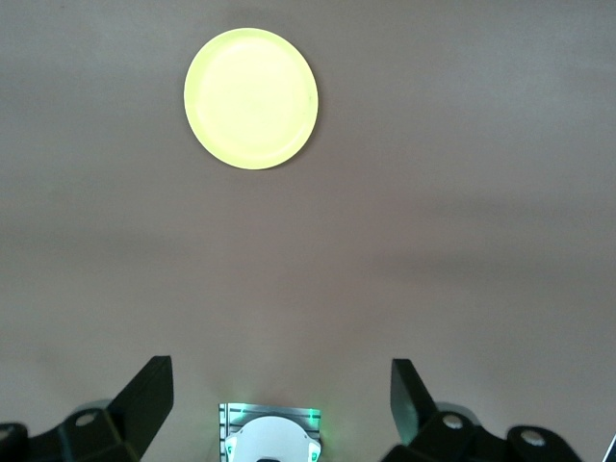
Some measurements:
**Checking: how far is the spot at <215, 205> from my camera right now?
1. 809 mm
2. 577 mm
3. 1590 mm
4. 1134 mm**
2

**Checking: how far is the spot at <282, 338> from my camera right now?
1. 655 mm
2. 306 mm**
1

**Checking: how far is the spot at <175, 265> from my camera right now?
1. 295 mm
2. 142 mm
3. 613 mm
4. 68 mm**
3

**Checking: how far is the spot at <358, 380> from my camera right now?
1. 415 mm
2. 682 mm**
2

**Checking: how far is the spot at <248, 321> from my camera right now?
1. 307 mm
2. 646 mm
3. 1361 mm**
2

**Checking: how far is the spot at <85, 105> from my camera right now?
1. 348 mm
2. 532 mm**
2

